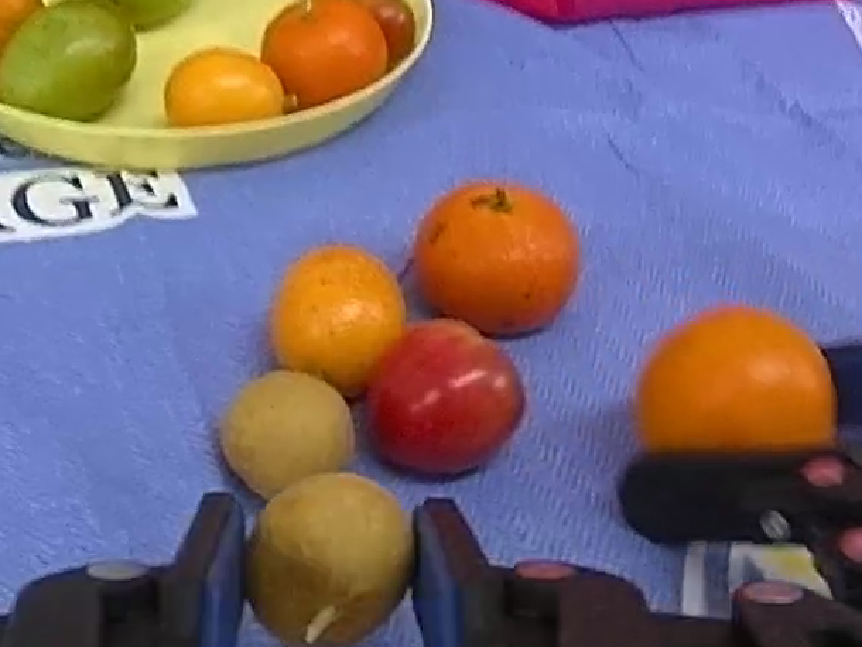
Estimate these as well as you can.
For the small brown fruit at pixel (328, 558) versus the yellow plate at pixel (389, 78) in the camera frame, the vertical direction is down.
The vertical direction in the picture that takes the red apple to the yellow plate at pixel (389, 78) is up.
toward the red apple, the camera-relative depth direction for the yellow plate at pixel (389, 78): closer
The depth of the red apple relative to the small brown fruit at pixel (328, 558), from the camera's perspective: farther.
